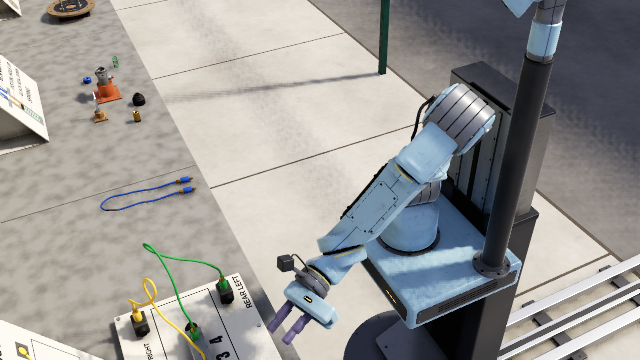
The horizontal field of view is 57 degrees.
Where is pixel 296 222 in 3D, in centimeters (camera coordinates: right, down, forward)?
(-11.2, 20.2, 280.9)

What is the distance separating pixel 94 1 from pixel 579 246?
8.034 ft

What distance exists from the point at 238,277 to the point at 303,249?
125.6 centimetres

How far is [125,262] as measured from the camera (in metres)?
1.497

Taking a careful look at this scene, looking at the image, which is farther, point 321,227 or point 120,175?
point 321,227

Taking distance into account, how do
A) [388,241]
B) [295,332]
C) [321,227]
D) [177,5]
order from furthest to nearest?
[177,5]
[321,227]
[388,241]
[295,332]

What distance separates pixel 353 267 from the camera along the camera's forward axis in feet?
8.467

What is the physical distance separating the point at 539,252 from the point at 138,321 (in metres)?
1.909

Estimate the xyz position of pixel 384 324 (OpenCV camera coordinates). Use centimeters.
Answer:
(22.3, 49.8, 204.3)

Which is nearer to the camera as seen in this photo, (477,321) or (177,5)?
(477,321)

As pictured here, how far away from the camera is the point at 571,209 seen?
2829 mm

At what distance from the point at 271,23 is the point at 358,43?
741mm

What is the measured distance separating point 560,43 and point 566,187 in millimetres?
1606

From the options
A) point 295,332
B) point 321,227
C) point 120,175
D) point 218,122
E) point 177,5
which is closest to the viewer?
point 295,332

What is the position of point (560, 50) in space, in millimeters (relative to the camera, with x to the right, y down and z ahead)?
(1647, -887, 4056)

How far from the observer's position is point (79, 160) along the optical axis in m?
1.833

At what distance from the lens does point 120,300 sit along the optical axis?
1.403 meters

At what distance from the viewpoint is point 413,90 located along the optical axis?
370.3 centimetres

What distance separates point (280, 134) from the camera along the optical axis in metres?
3.373

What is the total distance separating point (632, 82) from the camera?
370.8 centimetres

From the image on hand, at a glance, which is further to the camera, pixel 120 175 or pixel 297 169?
pixel 297 169

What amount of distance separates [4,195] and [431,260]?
122.4cm

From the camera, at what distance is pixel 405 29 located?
4.369m
